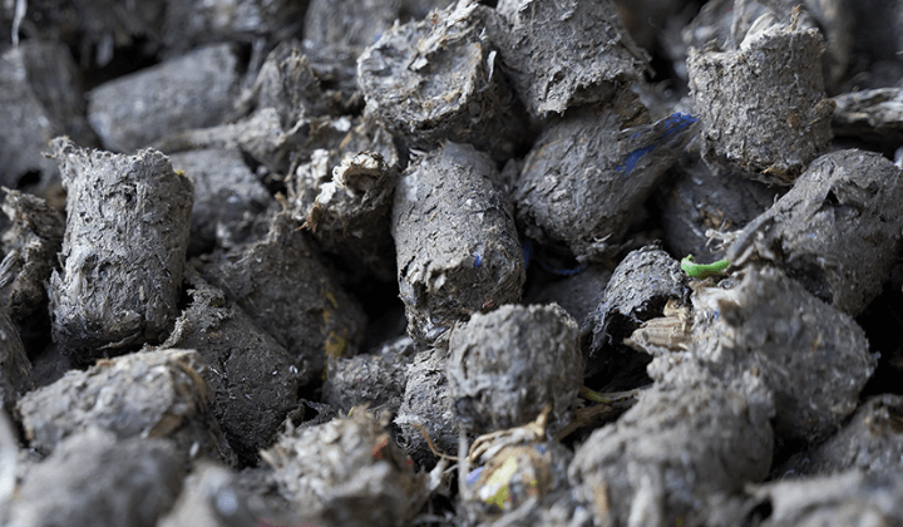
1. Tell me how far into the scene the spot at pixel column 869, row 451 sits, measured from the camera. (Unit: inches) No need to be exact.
~4 in
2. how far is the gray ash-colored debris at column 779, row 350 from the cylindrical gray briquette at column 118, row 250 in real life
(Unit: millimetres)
~92 mm
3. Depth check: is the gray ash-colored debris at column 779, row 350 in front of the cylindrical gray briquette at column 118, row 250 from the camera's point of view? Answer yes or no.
Yes
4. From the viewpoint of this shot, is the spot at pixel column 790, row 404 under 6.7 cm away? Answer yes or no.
No
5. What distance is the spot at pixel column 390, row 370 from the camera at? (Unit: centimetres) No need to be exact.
~12 cm
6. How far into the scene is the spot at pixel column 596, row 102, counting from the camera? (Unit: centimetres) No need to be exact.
~12 cm
